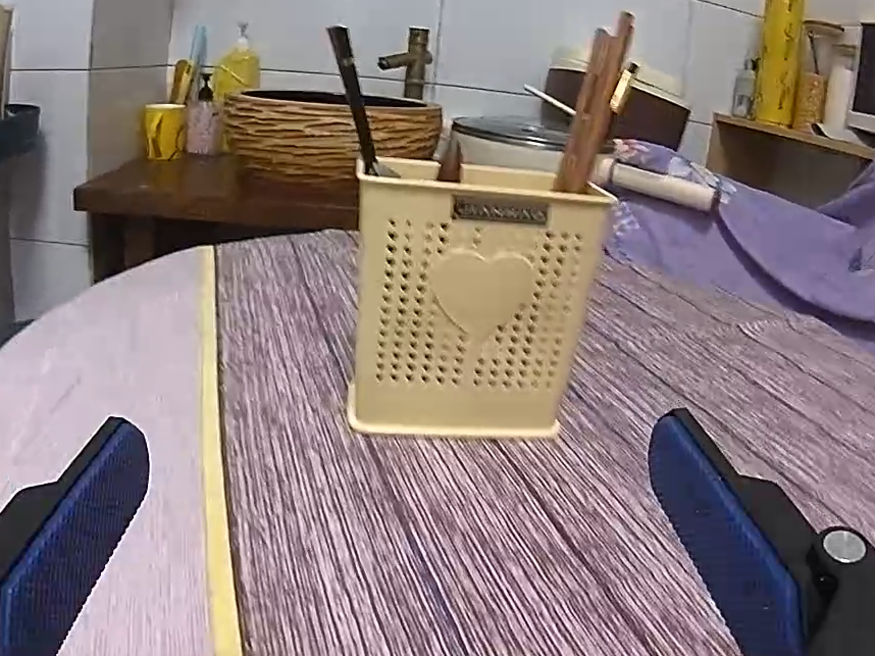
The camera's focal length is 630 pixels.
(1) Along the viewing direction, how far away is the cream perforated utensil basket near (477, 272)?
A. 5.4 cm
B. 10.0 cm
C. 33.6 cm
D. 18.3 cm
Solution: C
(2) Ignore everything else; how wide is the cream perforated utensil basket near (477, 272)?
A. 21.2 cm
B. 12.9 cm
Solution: B
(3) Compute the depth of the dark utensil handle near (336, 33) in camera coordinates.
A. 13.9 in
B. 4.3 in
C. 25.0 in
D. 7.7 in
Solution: A
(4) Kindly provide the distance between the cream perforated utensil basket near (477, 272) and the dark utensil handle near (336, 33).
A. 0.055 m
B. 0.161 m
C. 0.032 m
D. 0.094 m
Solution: B
